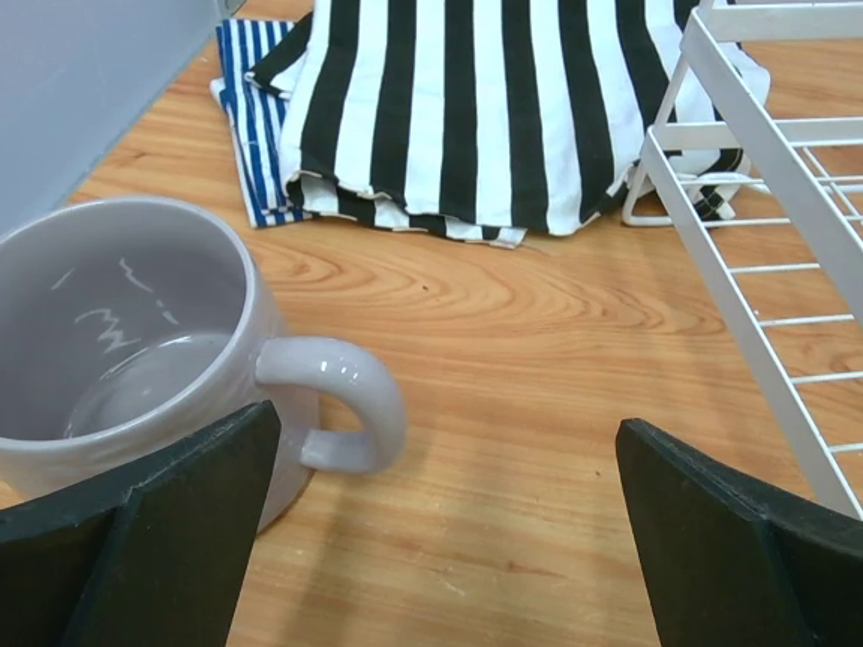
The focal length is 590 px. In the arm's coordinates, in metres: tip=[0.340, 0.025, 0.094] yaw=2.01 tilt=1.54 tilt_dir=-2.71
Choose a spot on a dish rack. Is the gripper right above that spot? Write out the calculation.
Dish rack: pixel (818, 201)
Where the gripper would land: (441, 541)
Gap right in the image ≈ 0.107 m
Gap up in the image ≈ 0.063 m
Image right, in the arm's axes = (cos(yaw), sin(yaw)) = (cos(2.01), sin(2.01)) = (-0.425, 0.905)
Image up, in the arm's axes = (-sin(yaw), cos(yaw)) = (-0.905, -0.425)
Move = gap right × image right + gap up × image up = 0.107 × (-0.425, 0.905) + 0.063 × (-0.905, -0.425) = (-0.102, 0.070) m
Target = tip + move = (0.340, 0.025) + (-0.102, 0.070) = (0.238, 0.095) m
Length of the move = √((-0.102)² + 0.070²) = 0.124 m
Lined up (within 0.02 m)? 0.124 ≥ 0.02, so no
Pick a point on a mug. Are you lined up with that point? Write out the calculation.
Mug: pixel (122, 324)
Where the gripper would land: (441, 541)
Gap right in the image ≈ -0.125 m
Gap up in the image ≈ 0.066 m
Image right, in the arm's axes = (cos(yaw), sin(yaw)) = (cos(2.01), sin(2.01)) = (-0.425, 0.905)
Image up, in the arm's axes = (-sin(yaw), cos(yaw)) = (-0.905, -0.425)
Move = gap right × image right + gap up × image up = -0.125 × (-0.425, 0.905) + 0.066 × (-0.905, -0.425) = (-0.007, -0.141) m
Target = tip + move = (0.340, 0.025) + (-0.007, -0.141) = (0.333, -0.116) m
Length of the move = √((-0.007)² + (-0.141)²) = 0.141 m
Lined up (within 0.02 m)? 0.141 ≥ 0.02, so no
